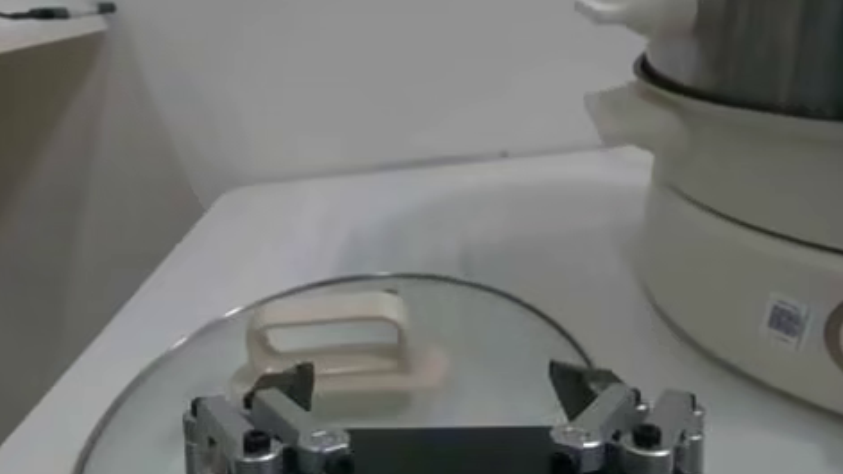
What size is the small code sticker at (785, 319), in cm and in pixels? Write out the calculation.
Physical size ≈ 2.1 cm
Endpoints: (776, 341), (793, 301)
Apparent size = √((793 − 776)² + (341 − 301)²) = 43 px
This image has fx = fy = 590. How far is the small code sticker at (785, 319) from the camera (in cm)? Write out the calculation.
Distance from the camera = focal length × physical size / apparent size = 590 × 2.1 / 43 = 28.8 cm
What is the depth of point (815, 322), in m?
0.26
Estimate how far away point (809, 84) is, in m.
0.23
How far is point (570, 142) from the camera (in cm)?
67.5
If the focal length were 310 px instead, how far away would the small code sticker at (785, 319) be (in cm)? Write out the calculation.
Distance from the camera = focal length × physical size / apparent size = 310 × 2.1 / 43 = 15.1 cm
